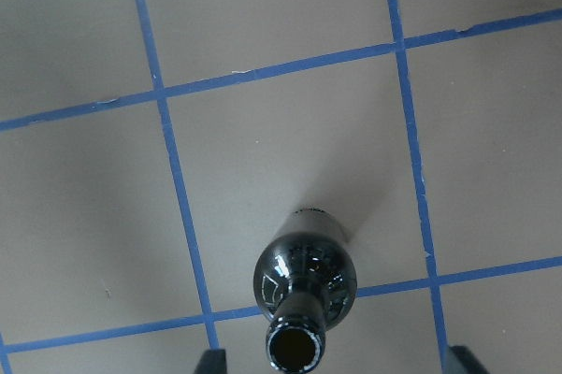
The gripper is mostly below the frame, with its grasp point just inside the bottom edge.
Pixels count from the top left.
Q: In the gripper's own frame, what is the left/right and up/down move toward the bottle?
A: 1.0 cm to the left, then 0.2 cm up
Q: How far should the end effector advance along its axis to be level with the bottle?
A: approx. 11.5 cm
